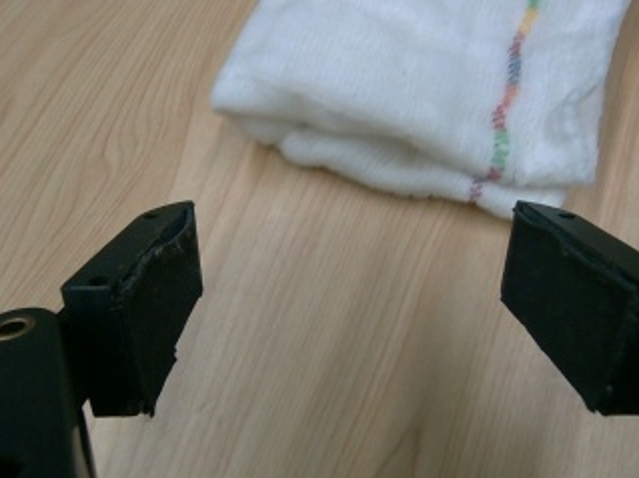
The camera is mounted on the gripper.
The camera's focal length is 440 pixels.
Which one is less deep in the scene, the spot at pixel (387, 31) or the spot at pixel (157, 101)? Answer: The spot at pixel (387, 31).
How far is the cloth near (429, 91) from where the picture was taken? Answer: 0.142 metres.
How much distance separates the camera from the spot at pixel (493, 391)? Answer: 0.129 metres.
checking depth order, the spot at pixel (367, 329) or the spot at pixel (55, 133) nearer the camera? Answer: The spot at pixel (367, 329).
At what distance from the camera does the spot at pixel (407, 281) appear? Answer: 0.147 metres.
